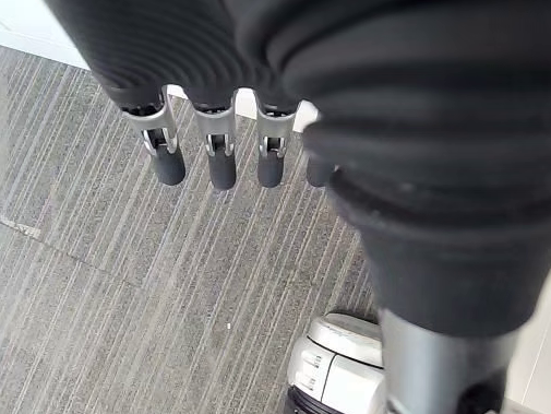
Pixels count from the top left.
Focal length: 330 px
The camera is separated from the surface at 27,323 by 25.1 inches.
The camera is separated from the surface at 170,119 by 5.7 inches.
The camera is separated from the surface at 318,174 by 7.4 inches.
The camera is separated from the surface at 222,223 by 22.7 inches.
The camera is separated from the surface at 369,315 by 20.3 inches.
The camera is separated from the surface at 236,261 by 22.3 inches.
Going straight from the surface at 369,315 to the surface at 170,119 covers 18.3 inches.
